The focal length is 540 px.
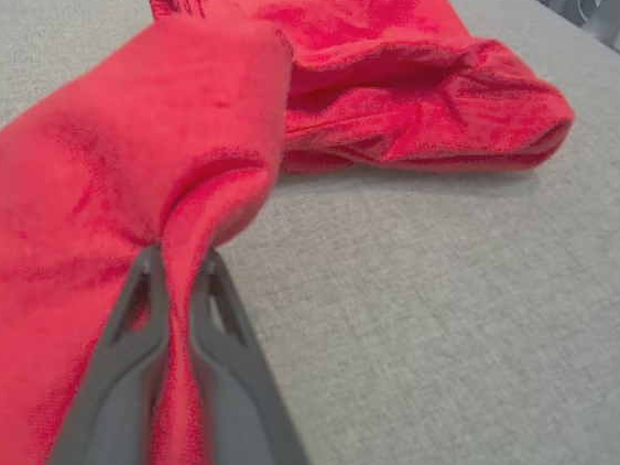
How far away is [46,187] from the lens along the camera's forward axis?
0.359ft

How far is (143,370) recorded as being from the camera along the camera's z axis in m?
0.07

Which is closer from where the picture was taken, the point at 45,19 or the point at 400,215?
the point at 400,215

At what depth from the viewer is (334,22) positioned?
251 millimetres

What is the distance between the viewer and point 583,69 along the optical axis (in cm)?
30.8

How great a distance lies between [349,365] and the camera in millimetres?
179

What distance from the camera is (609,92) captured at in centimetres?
29.5

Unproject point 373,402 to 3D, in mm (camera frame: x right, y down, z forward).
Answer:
(19, 52, 173)

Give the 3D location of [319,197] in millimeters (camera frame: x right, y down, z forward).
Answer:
(3, -14, 220)

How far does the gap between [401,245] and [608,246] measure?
0.08m

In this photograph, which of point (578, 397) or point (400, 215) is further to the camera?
point (400, 215)

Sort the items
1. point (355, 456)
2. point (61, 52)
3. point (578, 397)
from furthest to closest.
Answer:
point (61, 52), point (578, 397), point (355, 456)

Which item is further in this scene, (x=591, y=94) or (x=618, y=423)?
(x=591, y=94)

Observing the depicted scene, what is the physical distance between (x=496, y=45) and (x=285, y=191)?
0.09 metres

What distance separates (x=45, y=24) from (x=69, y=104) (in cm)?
22.0

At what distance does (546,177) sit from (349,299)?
0.11m

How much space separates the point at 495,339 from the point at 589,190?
0.292 feet

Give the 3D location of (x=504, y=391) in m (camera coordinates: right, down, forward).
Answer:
(0.058, 0.049, 0.182)

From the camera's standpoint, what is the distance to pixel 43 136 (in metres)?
0.11

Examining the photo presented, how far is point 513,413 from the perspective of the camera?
0.585 feet

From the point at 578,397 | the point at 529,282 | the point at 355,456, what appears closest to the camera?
the point at 355,456

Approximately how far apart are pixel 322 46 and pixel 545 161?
105 millimetres

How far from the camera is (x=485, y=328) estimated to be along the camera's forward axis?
0.640 feet
